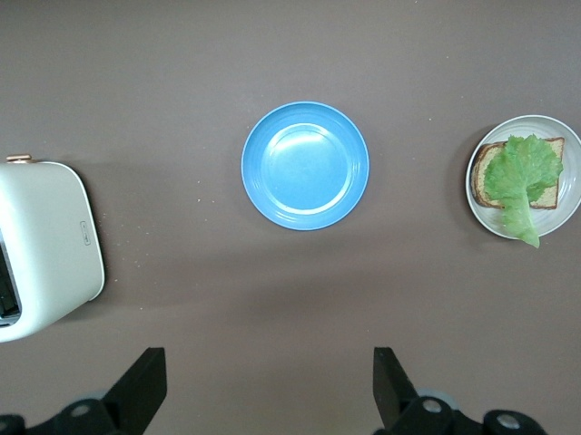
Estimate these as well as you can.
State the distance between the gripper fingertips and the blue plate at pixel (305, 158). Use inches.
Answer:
16.9 inches
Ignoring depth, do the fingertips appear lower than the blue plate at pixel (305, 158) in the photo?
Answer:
yes
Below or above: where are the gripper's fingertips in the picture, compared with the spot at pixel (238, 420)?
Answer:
above
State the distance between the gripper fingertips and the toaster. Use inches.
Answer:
16.6 inches
